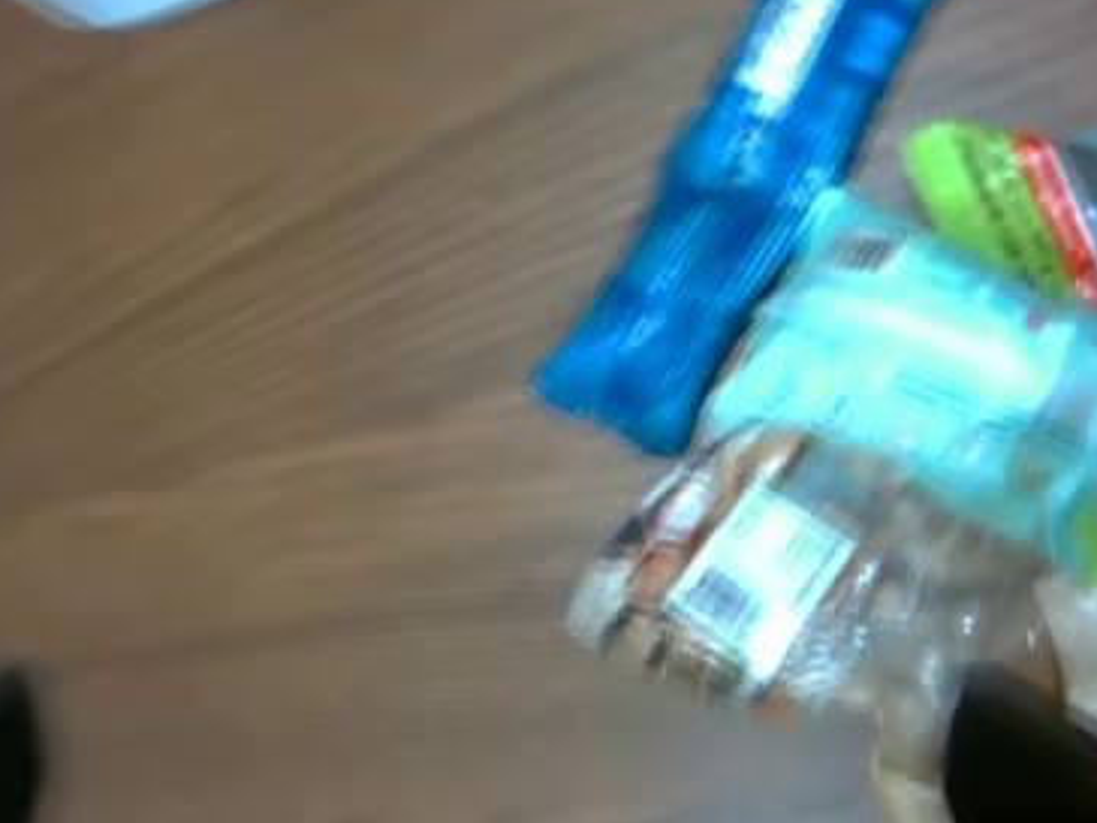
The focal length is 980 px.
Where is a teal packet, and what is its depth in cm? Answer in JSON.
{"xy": [908, 357], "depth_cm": 27.5}
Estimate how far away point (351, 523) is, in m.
0.418
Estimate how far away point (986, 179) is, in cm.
28.9
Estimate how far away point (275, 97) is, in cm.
43.5
